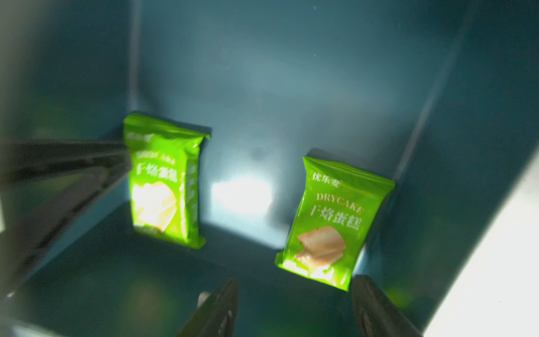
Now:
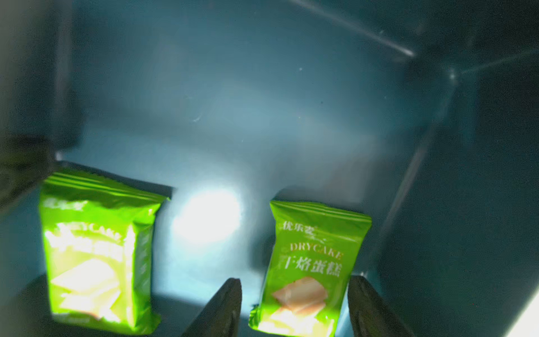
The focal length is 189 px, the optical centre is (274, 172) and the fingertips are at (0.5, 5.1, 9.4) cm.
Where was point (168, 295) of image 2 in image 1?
[210, 223]
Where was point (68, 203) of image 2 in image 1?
[141, 135]
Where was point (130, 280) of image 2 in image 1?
[183, 199]
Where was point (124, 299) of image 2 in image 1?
[179, 214]
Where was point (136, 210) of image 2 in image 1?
[185, 140]
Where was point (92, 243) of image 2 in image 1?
[157, 168]
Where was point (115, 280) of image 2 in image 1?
[172, 198]
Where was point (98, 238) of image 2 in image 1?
[161, 164]
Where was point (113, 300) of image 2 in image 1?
[172, 216]
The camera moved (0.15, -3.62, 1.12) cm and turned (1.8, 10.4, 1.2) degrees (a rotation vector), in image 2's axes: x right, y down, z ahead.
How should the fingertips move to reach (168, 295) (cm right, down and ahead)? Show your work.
Same point in image 1: (210, 223)
Lens distortion: small, but non-square pixels can throw off triangulation
Depth ≈ 11.6 cm
Right of the camera ≈ -6.6 cm
Down from the camera ≈ 7.0 cm
Offset = (right, down, depth) - fingertips = (-6.6, 7.0, 11.6) - (0.5, 5.1, 9.4) = (-7.1, 1.9, 2.2) cm
Would the fingertips close on that exact spot? no
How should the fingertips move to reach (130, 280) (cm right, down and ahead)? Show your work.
Same point in image 1: (183, 199)
Lens distortion: small
Without the rotation = (183, 199) rotated by (-1.8, -10.4, -1.2) degrees = (136, 211)
Disparity in y = 211 - 280 = -69 px
Pixels from centre = 211 - 172 = 39 px
Depth = (focal length × move down - pixels from centre × move ahead) / disparity = (189 × (-3.62) - 39 × 1.12) / (-69) = (-684.18 - 43.68) / (-69) = -727.86 / (-69) = 10.5 cm
Right of the camera ≈ -8.0 cm
Down from the camera ≈ 5.6 cm
Offset = (right, down, depth) - fingertips = (-8.0, 5.6, 10.5) - (0.5, 5.1, 9.4) = (-8.5, 0.5, 1.1) cm
Would the fingertips close on that exact spot? no
